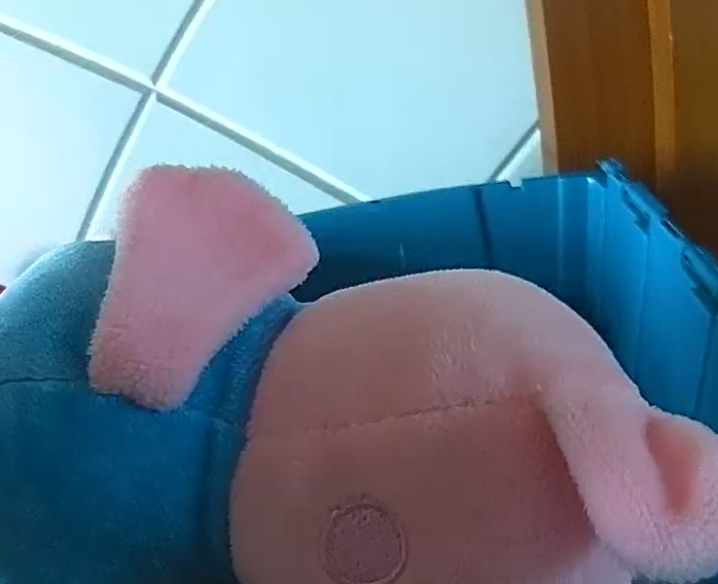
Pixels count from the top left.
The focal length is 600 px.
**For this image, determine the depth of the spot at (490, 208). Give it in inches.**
20.0 inches

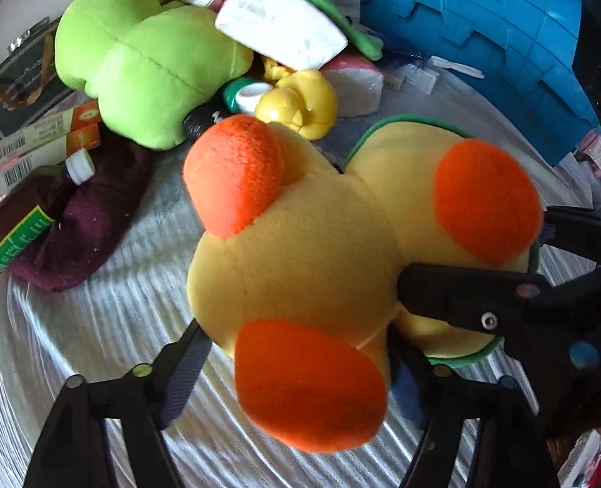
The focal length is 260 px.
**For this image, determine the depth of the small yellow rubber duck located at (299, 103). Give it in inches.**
6.2 inches

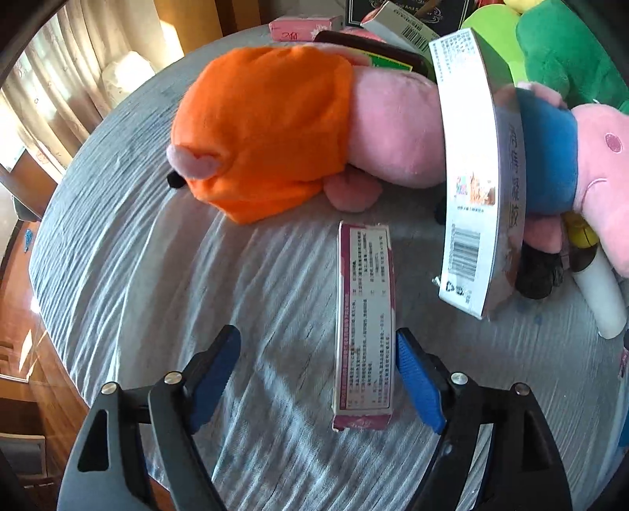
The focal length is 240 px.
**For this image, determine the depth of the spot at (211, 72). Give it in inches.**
4.2 inches

